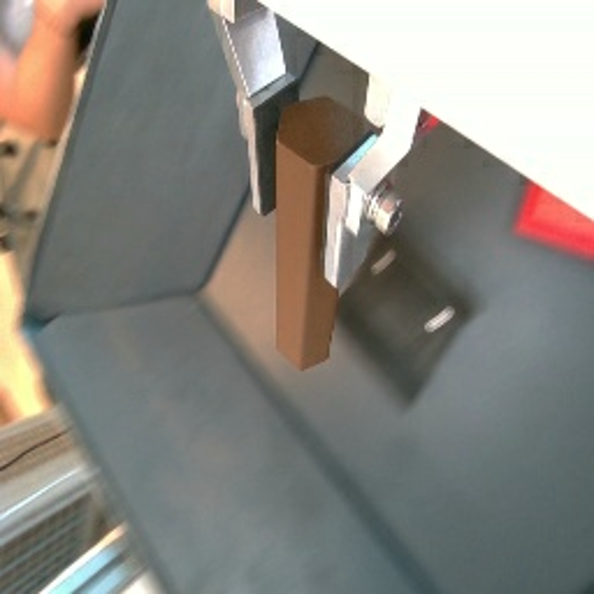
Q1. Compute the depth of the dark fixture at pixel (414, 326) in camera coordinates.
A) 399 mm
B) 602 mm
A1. A

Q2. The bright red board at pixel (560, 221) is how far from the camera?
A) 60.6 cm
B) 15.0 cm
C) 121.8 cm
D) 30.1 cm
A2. D

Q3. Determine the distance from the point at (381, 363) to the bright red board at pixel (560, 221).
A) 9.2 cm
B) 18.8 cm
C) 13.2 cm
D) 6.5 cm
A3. B

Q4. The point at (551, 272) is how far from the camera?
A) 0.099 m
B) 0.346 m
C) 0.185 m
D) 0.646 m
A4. B

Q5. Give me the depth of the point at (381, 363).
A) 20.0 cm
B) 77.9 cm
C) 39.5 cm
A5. C

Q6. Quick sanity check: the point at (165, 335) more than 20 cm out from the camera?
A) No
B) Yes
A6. B

